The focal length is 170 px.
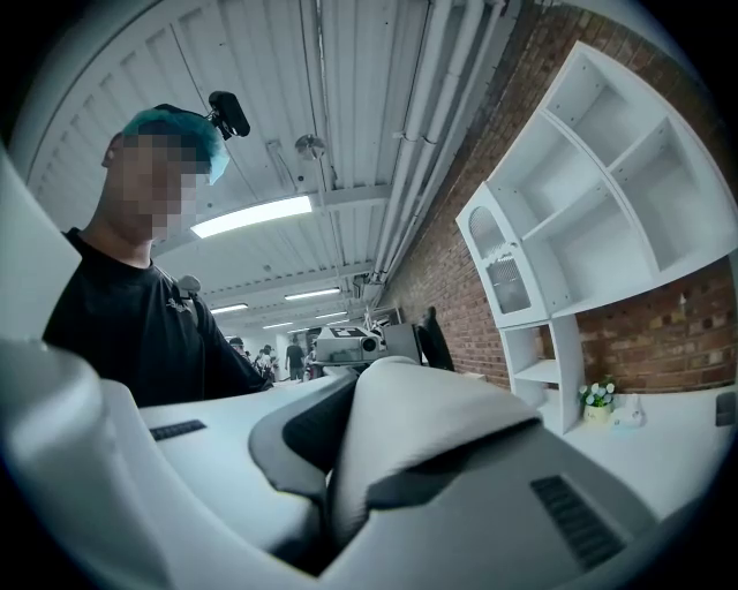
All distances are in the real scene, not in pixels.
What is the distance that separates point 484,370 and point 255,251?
326.2 centimetres

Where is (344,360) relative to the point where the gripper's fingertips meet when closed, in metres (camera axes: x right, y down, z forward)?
(-0.024, 0.042, 0.122)

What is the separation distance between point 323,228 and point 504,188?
2.152 m

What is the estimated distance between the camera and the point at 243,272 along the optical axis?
287.9 centimetres

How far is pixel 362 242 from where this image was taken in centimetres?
286.1

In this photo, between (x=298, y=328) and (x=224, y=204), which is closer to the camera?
(x=224, y=204)

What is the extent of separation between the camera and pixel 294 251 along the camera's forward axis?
2.696 meters

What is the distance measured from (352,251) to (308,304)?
4.902 feet

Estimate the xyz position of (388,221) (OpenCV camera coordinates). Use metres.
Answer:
(0.234, -0.760, 1.820)

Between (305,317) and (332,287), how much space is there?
2.929 ft

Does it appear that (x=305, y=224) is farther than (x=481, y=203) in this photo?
Yes

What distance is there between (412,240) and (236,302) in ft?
12.476

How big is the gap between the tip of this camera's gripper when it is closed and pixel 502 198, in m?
0.923

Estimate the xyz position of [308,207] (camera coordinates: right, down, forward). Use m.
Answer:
(-0.507, -0.729, 1.399)

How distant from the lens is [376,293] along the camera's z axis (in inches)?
147.40

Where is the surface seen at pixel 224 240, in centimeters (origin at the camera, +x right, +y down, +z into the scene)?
(-198.5, -71.4, 198.8)

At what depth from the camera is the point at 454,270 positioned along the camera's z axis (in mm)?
1530

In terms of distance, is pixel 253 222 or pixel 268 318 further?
pixel 268 318

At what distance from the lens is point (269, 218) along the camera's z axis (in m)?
1.371

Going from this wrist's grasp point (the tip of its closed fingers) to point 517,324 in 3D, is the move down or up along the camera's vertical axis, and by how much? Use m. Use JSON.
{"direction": "down", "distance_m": 0.092}

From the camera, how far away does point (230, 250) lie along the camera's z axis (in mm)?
2222

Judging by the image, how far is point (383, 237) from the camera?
6.983ft

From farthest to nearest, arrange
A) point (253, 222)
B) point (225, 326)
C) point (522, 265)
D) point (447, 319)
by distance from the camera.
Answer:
1. point (225, 326)
2. point (447, 319)
3. point (253, 222)
4. point (522, 265)

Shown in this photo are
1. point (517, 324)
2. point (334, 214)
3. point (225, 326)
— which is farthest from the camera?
point (225, 326)

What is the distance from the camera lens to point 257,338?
3449 mm

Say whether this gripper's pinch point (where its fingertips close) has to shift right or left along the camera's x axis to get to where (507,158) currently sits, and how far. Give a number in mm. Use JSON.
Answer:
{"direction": "right", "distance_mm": 584}

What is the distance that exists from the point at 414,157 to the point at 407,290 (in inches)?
81.24
